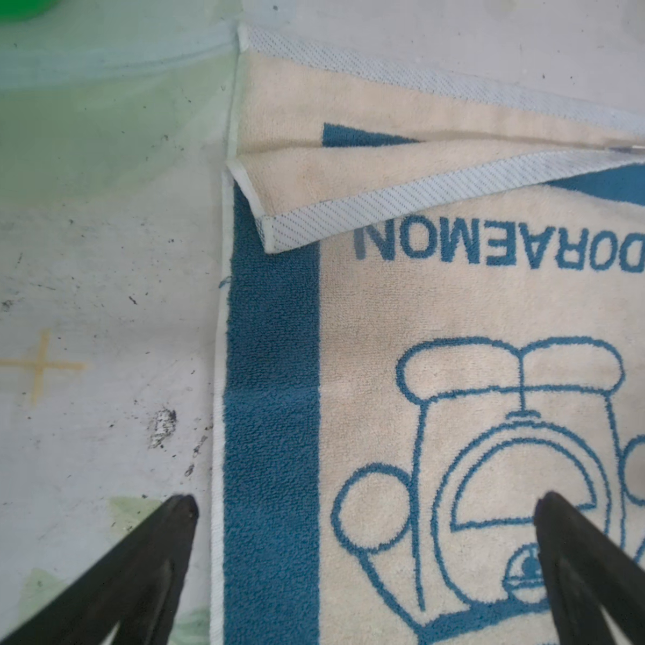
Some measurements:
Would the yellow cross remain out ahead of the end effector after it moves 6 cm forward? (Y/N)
Y
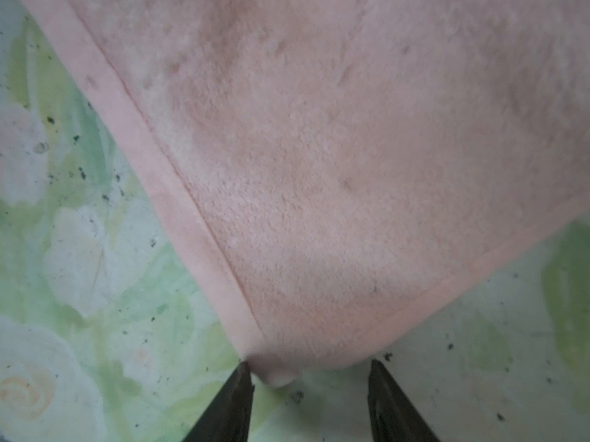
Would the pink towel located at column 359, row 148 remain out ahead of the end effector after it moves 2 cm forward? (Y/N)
Y
